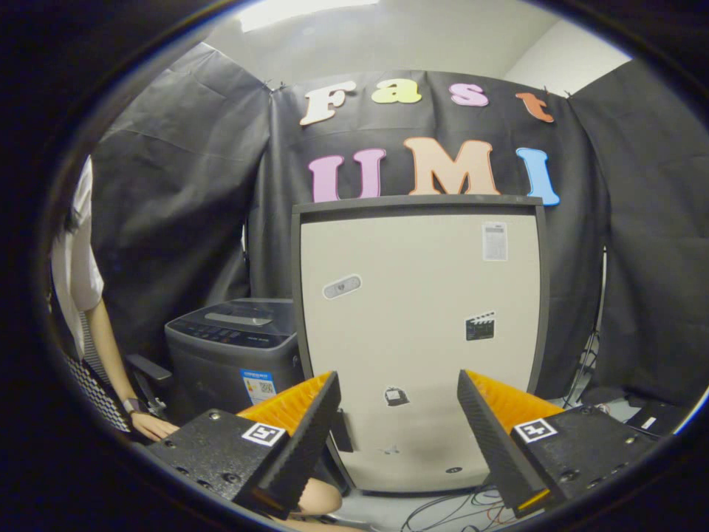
pixel <510, 355> distance from lens (millimeters) ... 286
distance between the tall beige panel at <421, 332> and pixel <510, 355> (millimeters) ... 151
the tall beige panel at <421, 332> depth (millimeters) ... 314
estimated depth of pixel <422, 136> (millimeters) ... 746
shallower of pixel <592, 288> and pixel <210, 343> ... pixel <210, 343>
pixel <483, 272> observed depth (millimeters) ... 290
lens-to-pixel <373, 427> distance (millimeters) ... 333
